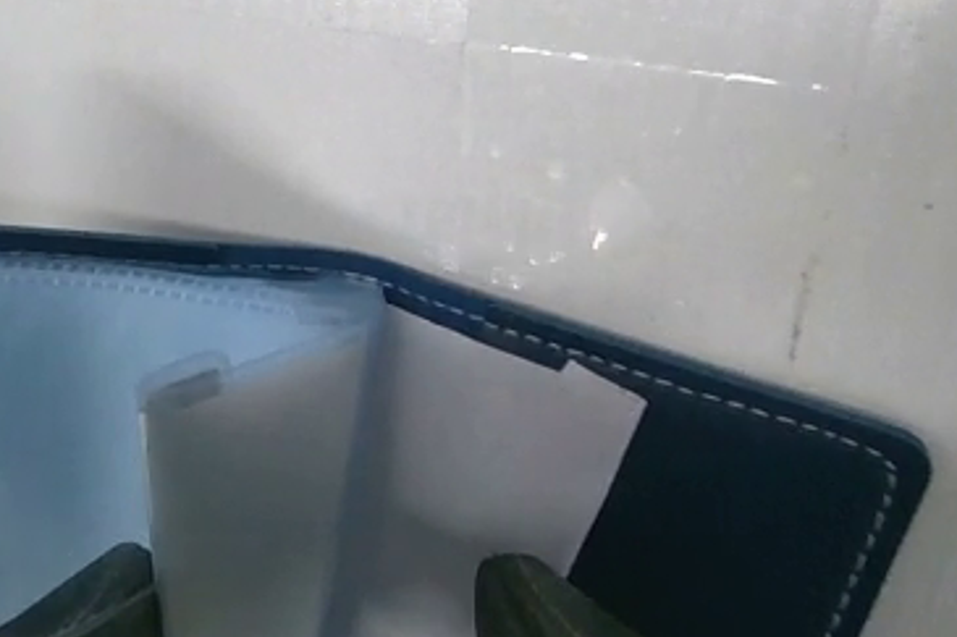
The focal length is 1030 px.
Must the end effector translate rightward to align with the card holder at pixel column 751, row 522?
Yes.
